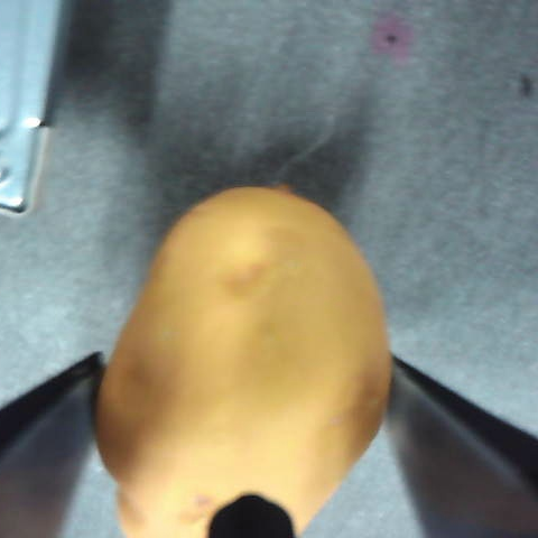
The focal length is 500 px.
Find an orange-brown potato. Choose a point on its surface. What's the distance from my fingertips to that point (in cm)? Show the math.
Where the fingertips would meet: at (242, 364), depth ≈ 13.4 cm
Orange-brown potato: at (251, 349), depth ≈ 9.7 cm
Forward = object depth − fingertip depth = 9.7 − 13.4 = -3.7 cm
Right of the fingertips ≈ 0.2 cm
Down from the fingertips ≈ -1.0 cm
Distance = √(forward² + right² + down²) = √((-3.7)² + 0.2² + (-1.0)²) = 3.8 cm
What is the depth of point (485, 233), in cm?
14.7
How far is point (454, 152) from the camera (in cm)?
14.1
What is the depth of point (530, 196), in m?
0.143
